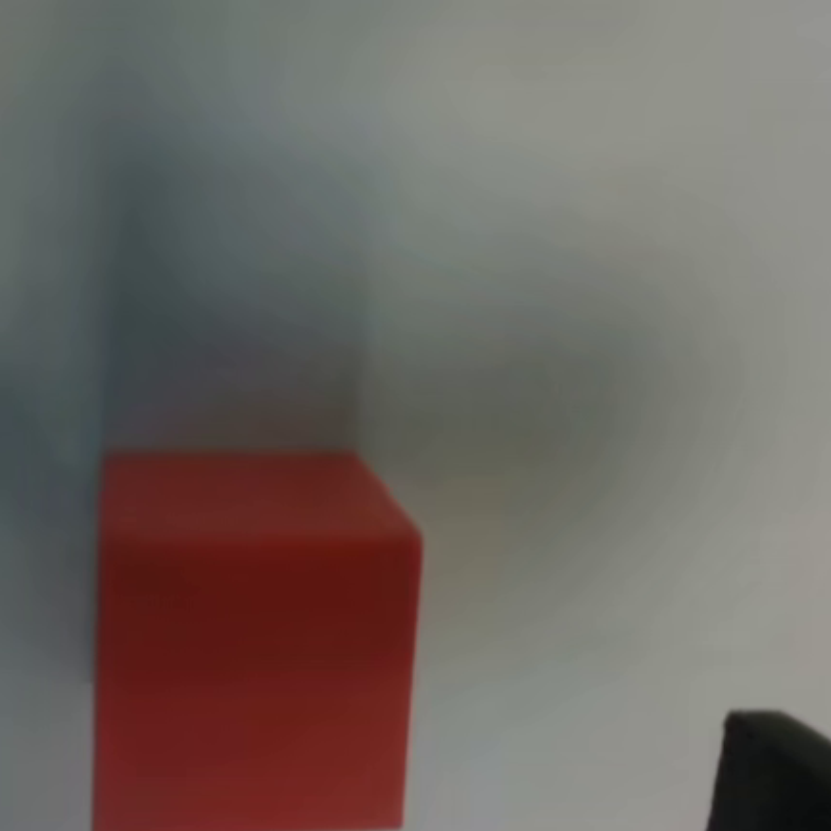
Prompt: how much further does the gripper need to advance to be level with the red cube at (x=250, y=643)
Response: 1.9 cm

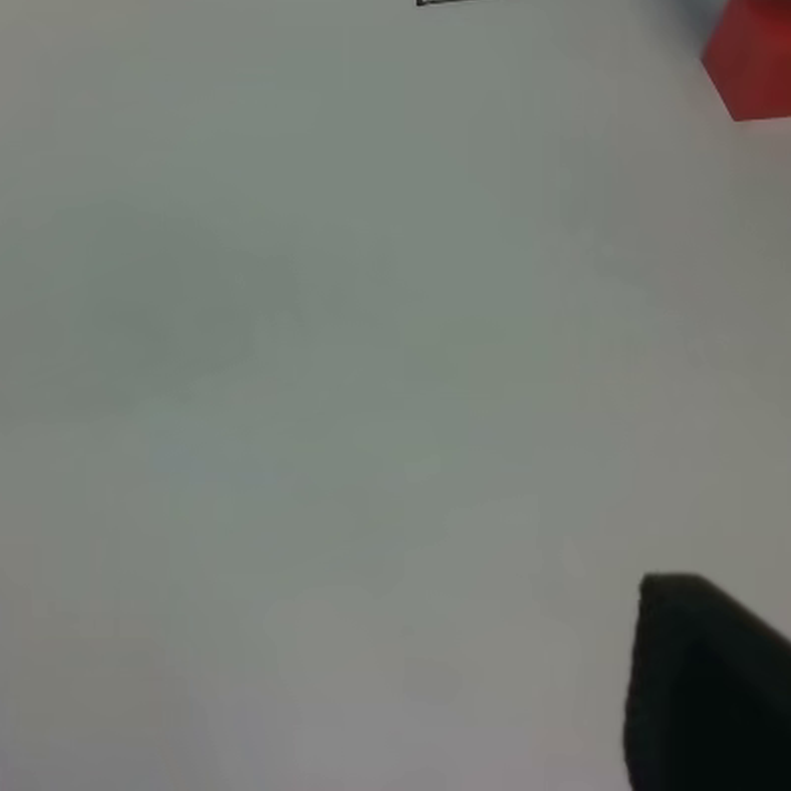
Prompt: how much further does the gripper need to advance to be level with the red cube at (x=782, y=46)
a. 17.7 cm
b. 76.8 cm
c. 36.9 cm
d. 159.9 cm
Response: c

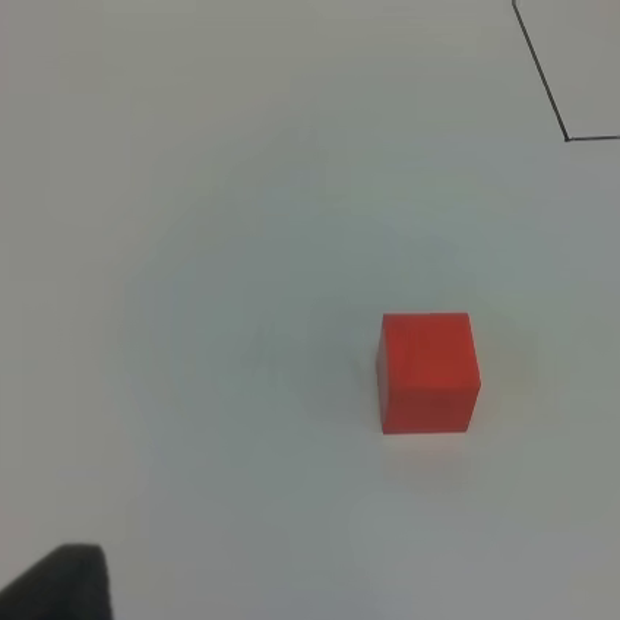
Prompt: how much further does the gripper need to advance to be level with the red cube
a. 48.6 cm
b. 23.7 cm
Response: b

